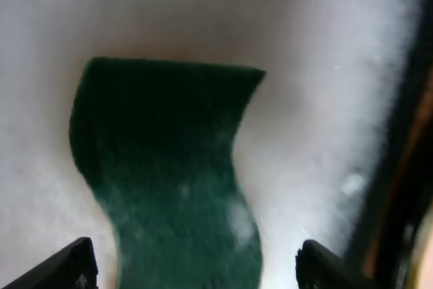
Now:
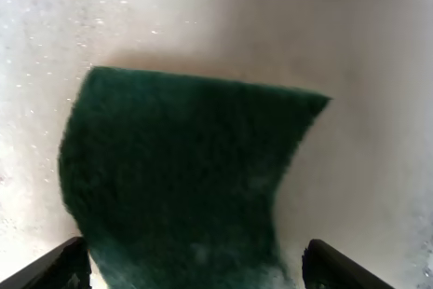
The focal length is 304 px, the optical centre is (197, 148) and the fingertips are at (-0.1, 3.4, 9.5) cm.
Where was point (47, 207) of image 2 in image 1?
[64, 165]
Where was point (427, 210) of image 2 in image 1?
[342, 154]
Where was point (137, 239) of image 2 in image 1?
[137, 185]
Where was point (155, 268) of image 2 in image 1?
[152, 205]
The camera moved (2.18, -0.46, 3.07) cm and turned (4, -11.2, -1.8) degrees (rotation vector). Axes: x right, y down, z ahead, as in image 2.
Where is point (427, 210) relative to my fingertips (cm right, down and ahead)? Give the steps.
In image 1: (342, 154)
Lens distortion: small
Without the rotation = (342, 154) rotated by (-4, 11.2, 1.8) degrees = (424, 184)
Disparity in y = 184 - 210 = -26 px
Pixels from centre = 184 - 148 = 36 px
Depth = (focal length * move down - pixels from centre * move ahead) / disparity = (304 * (-0.46) - 36 * 3.07) / (-26) = (-139.84 - 110.52) / (-26) = -250.36 / (-26) = 9.6 cm
Right of the camera = (x - centre x) * depth / focal length = (427 - 197) * 9.6 / 304 = 7.3 cm
Down from the camera = (y - centre y) * depth / focal length = (210 - 148) * 9.6 / 304 = 2.0 cm
From the fingertips = (right, down, depth) - fingertips = (7.3, 2.0, 9.6) - (-0.1, 3.4, 9.5) = (7.4, -1.4, 0.1) cm
Would the fingertips close on that exact spot? no
